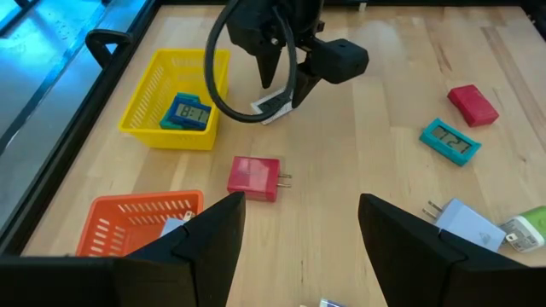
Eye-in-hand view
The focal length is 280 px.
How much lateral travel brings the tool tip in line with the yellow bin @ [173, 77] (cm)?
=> Looks like 17 cm to the left.
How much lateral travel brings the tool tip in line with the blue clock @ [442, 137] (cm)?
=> Looks like 20 cm to the right.
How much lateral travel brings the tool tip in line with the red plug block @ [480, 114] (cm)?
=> Looks like 26 cm to the right.
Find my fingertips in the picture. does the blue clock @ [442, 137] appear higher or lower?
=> The blue clock @ [442, 137] is higher in the picture.
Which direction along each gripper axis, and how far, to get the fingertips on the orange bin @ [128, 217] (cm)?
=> Move the gripper 17 cm to the left, 11 cm down and 16 cm forward.
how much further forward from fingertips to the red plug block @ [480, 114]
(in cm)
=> 27 cm or so.
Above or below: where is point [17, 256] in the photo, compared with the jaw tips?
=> Point [17, 256] appears below the jaw tips in the photo.
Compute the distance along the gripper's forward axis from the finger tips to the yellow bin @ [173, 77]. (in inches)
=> 14 in along the approach axis.
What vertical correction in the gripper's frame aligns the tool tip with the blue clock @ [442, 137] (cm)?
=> For the arm to point straight at the blue clock @ [442, 137], its up/down shift in gripper coordinates is 4 cm down.
